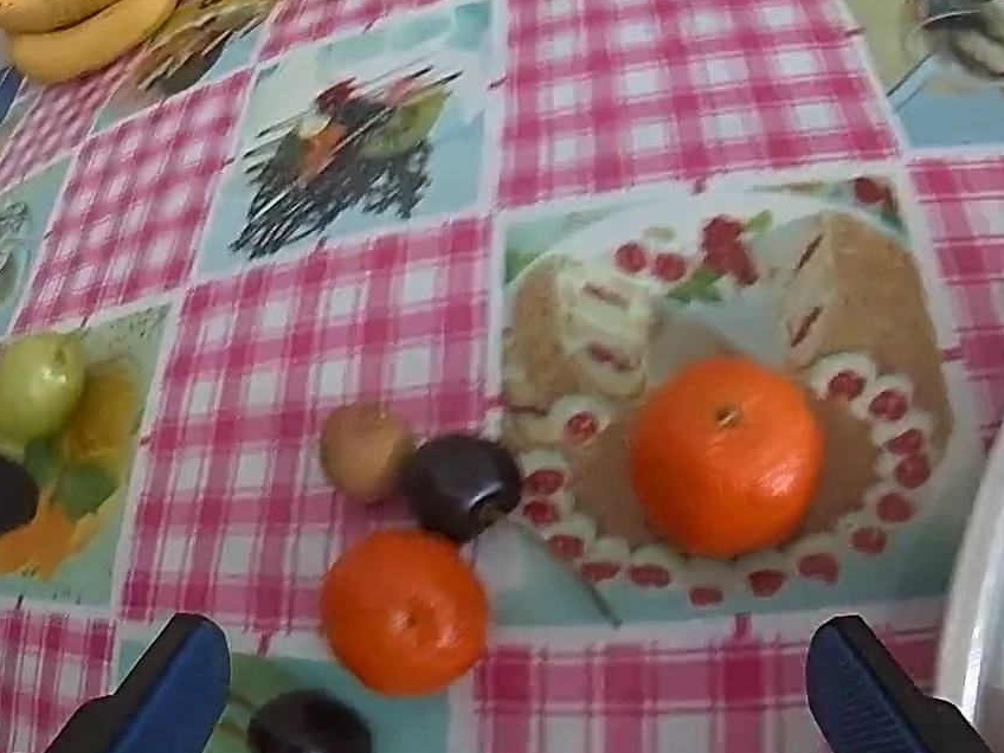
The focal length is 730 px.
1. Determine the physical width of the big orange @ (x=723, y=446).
Width-wise, the big orange @ (x=723, y=446) comes in at 3.8 centimeters.
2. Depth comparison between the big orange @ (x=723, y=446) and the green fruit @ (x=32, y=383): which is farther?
Between the big orange @ (x=723, y=446) and the green fruit @ (x=32, y=383), the greater distance from the camera belongs to the green fruit.
